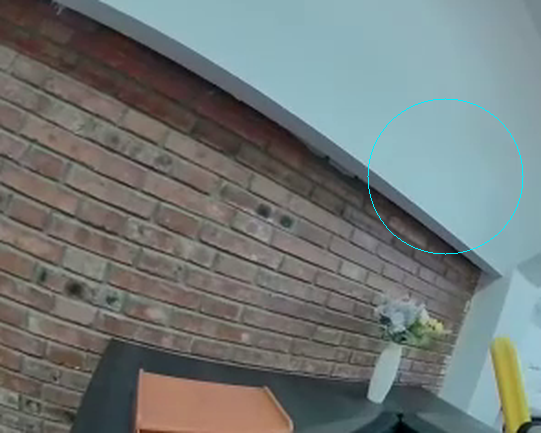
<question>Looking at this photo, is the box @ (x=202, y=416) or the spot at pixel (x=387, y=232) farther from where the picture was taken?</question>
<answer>spot at pixel (x=387, y=232)</answer>
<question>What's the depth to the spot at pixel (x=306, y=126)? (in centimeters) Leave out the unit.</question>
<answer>72.0</answer>
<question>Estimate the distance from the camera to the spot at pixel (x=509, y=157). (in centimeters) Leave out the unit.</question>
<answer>99.0</answer>
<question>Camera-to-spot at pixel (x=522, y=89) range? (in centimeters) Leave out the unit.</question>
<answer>105.0</answer>
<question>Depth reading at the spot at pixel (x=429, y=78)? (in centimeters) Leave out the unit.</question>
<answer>83.9</answer>
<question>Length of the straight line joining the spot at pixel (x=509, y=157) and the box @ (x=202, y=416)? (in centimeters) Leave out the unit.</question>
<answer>147.6</answer>
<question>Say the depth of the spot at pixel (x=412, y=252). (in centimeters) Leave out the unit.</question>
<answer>97.1</answer>
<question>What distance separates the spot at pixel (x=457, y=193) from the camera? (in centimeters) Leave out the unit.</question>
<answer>87.5</answer>
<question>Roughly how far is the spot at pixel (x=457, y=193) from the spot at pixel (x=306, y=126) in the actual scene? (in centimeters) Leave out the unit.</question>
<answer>61.3</answer>
